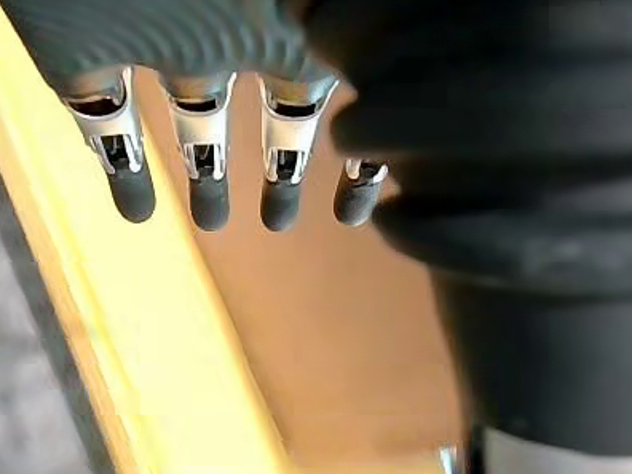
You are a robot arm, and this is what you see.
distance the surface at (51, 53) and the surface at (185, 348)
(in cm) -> Roughly 42.6 cm
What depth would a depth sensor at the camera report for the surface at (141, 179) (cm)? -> Roughly 14.8 cm
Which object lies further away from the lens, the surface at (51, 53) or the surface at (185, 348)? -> The surface at (185, 348)
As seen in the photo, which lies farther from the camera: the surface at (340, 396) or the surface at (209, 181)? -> The surface at (340, 396)
